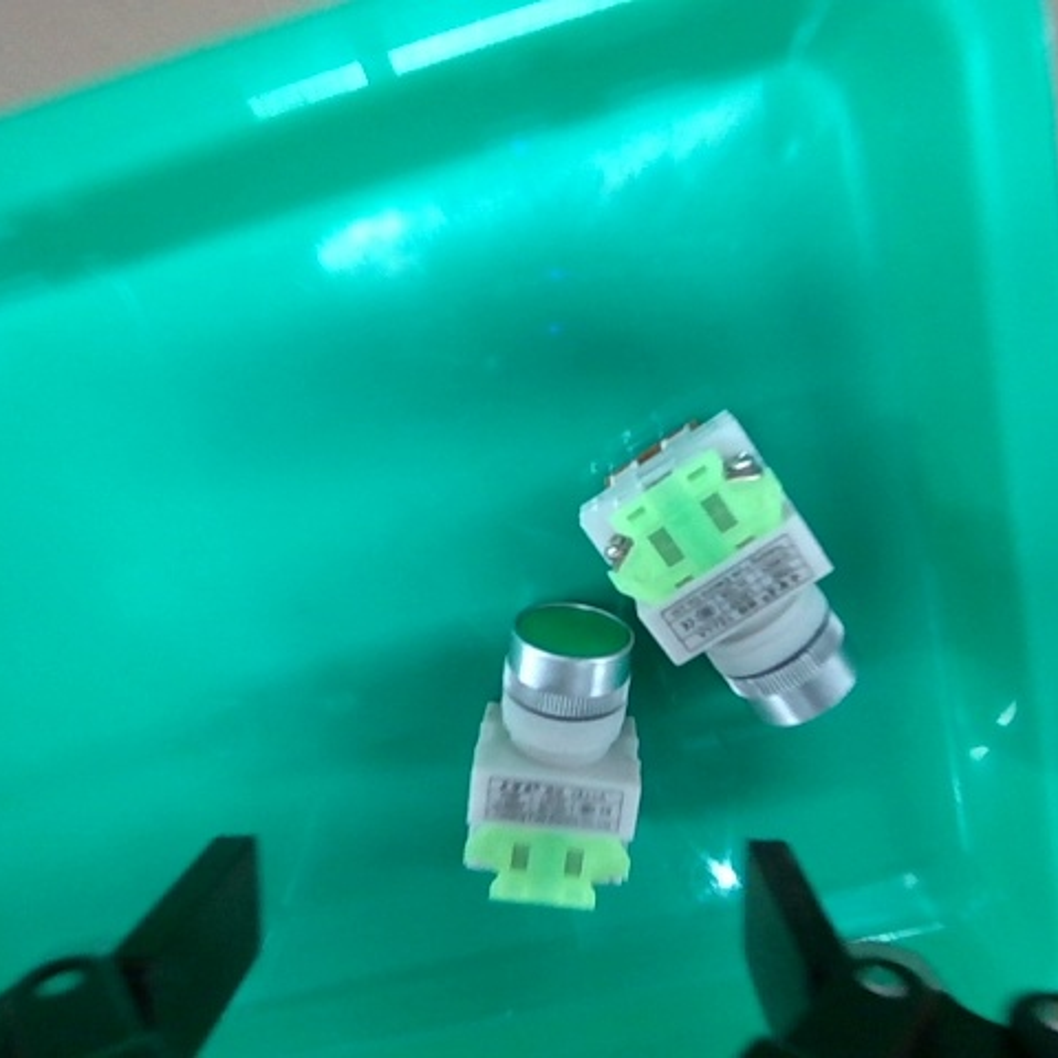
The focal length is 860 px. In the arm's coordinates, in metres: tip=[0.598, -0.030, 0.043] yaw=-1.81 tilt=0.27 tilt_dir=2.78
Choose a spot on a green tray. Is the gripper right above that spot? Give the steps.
Green tray: pixel (258, 347)
Where the gripper would land: (513, 792)
Offset right in the picture ≈ -0.054 m
Offset up in the picture ≈ 0.091 m
Picture right, in the arm's axes = (cos(yaw), sin(yaw)) = (cos(-1.81), sin(-1.81)) = (-0.237, -0.972)
Picture up, in the arm's axes = (-sin(yaw), cos(yaw)) = (0.972, -0.237)
Move = offset right * picture right + offset up * picture up = -0.054 * (-0.237, -0.972) + 0.091 * (0.972, -0.237) = (0.101, 0.031) m
Target = tip + move = (0.598, -0.030) + (0.101, 0.031) = (0.699, 0.001) m
Distance to move = sqrt(0.101^2 + 0.031^2) = 0.106 m
Lined up (within 0.02 m)? 0.106 >= 0.02, so no
